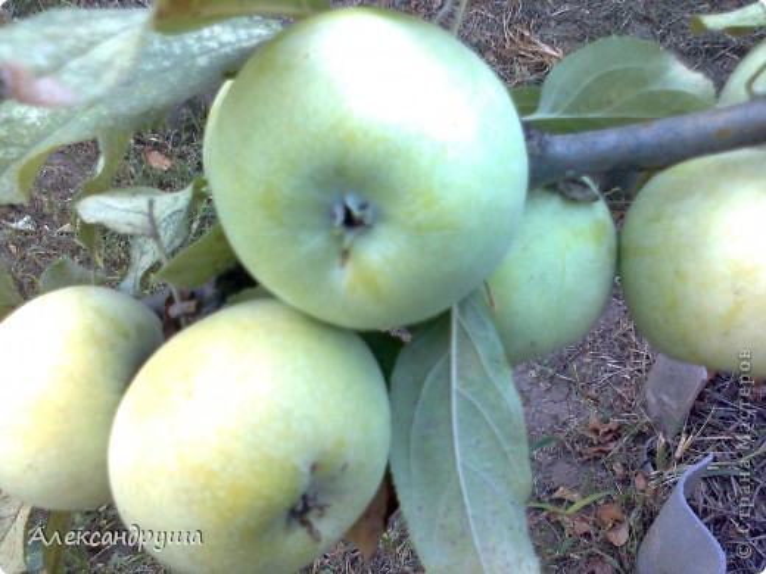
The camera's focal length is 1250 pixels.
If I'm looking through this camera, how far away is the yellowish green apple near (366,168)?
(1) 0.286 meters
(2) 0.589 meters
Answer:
(1)
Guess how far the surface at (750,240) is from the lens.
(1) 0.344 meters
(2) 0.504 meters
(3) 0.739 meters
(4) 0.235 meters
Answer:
(1)
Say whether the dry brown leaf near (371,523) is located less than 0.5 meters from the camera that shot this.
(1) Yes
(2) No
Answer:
(1)
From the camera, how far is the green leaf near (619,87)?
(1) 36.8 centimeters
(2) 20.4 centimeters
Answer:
(1)
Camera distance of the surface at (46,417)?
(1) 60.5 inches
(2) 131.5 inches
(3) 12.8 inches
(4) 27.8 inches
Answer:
(3)
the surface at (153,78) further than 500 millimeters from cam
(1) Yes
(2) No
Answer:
(2)
